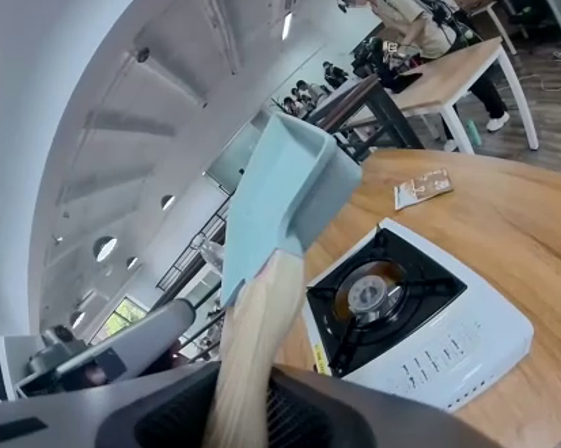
1. What's the straight distance from the surface at (105, 154) over to the surface at (122, 363)?
~177.5 in
2. Determine whether the surface at (362, 116) or the surface at (105, 154) is closer to the camera.
the surface at (362, 116)
3. Farther one, the surface at (121, 359) or the surface at (166, 147)?
the surface at (166, 147)
4. What depth does the camera see the surface at (421, 293) at?
~9.6 in
5. The surface at (381, 151) to the surface at (121, 359), how far?
~39.7 in
